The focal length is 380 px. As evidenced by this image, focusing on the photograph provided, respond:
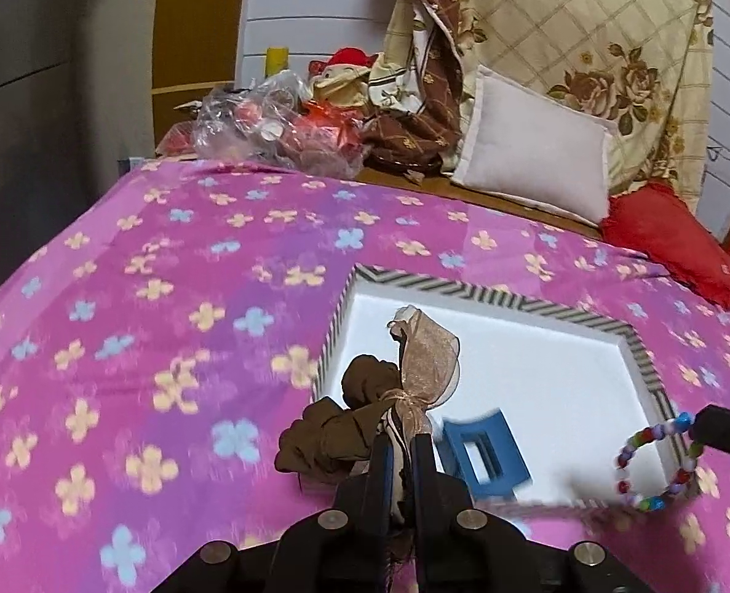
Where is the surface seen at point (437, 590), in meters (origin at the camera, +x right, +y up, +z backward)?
(0.013, -0.057, -0.057)

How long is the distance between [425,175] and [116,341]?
72.4 cm

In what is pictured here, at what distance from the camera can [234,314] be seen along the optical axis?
36.5 cm

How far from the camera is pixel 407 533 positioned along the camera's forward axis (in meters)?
0.097

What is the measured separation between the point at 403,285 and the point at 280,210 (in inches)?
10.69

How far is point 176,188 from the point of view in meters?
0.570

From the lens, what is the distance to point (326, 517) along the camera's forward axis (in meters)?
0.075

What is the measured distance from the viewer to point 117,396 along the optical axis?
0.270 metres

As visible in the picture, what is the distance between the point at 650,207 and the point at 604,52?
43.9cm

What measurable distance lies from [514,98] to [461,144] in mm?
214

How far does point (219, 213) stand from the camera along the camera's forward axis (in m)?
0.531

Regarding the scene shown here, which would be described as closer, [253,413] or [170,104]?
[253,413]

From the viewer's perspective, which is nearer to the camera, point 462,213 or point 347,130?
point 462,213

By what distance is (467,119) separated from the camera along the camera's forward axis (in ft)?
2.824

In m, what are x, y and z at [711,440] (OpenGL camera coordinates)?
(0.162, -0.061, -0.111)

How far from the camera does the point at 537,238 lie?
571 mm
